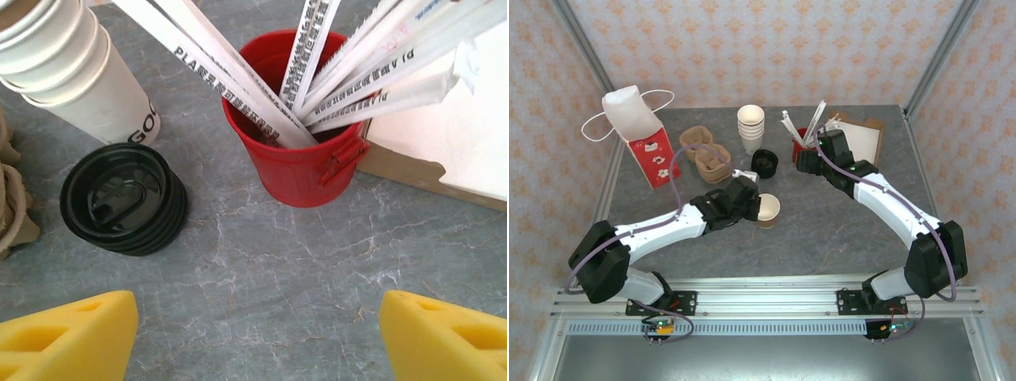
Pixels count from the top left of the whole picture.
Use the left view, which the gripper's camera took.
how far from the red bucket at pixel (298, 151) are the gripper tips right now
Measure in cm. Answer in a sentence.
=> The straight-line distance between the gripper tips and the red bucket at pixel (298, 151) is 10.4 cm.
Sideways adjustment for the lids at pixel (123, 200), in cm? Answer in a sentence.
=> The lateral shift required before the jaws line up with the lids at pixel (123, 200) is 11.6 cm left.
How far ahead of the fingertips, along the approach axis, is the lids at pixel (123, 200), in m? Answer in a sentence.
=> The fingertips would draw even with the lids at pixel (123, 200) after a forward move of 0.167 m.
